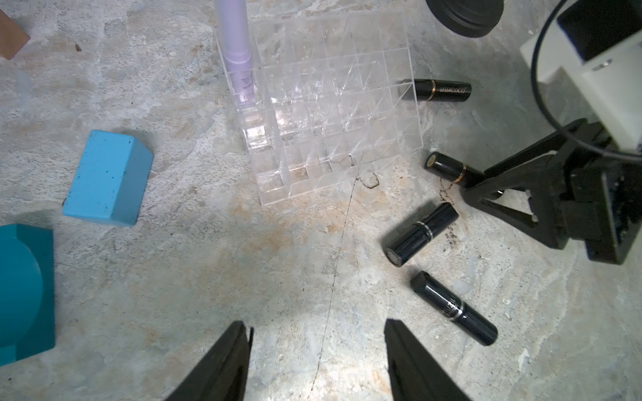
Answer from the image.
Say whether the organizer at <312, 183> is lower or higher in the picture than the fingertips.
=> higher
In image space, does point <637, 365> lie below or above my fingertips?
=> below
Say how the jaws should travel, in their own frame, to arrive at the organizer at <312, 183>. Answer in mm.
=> left by 4 mm, up by 10 mm and forward by 130 mm
